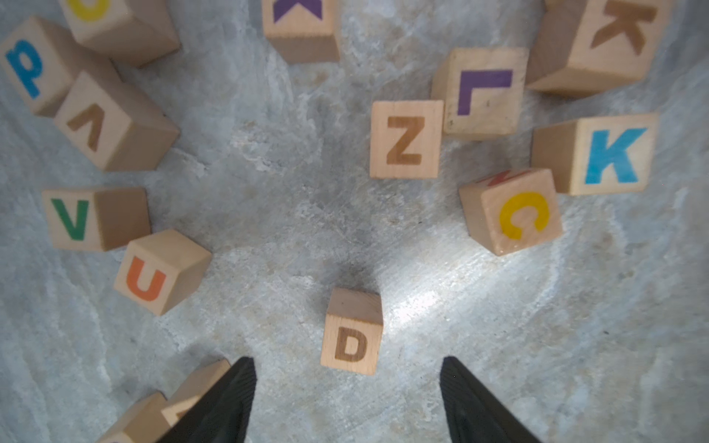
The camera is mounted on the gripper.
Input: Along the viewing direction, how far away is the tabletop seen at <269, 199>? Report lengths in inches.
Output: Looks like 5.7 inches.
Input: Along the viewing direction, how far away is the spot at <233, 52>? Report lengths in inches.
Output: Looks like 5.1 inches.
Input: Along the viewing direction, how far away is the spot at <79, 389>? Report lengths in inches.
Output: Looks like 7.5 inches.
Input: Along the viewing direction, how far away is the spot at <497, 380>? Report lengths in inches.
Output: Looks like 6.3 inches.
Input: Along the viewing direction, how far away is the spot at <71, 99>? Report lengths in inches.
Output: Looks like 4.4 inches.
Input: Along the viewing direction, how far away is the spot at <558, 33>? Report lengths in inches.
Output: Looks like 4.1 inches.
